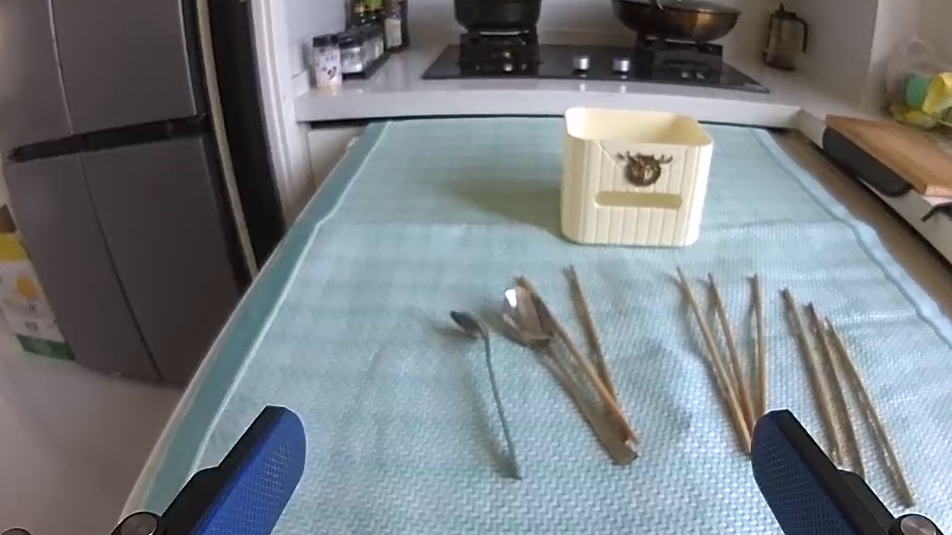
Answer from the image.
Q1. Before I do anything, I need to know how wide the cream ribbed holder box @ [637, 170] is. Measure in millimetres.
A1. roughly 160 mm

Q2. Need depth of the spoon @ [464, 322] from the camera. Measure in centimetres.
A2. The depth is 47.7 cm.

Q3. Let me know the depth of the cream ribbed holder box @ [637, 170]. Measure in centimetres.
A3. Maybe 55.6 cm.

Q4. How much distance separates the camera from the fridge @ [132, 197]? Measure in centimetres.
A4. It's about 100.0 cm away.

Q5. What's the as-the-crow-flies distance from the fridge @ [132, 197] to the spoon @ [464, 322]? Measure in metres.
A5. approx 1.030 m

